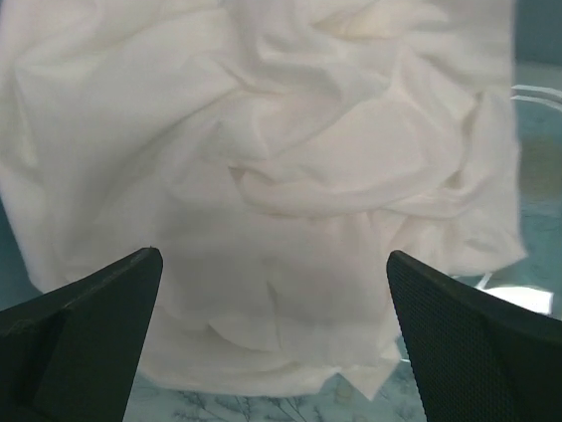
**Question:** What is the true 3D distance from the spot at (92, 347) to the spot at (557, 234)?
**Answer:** 24.7 centimetres.

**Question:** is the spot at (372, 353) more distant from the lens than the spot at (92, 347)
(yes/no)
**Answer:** Yes.

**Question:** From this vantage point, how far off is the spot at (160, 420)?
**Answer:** 23.5 centimetres.

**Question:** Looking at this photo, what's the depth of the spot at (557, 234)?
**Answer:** 22.7 centimetres.

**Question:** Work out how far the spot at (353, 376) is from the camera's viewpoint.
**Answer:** 22.1 centimetres.

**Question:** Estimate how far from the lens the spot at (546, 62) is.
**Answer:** 22.5 centimetres.

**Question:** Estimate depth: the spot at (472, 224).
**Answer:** 21.4 centimetres.

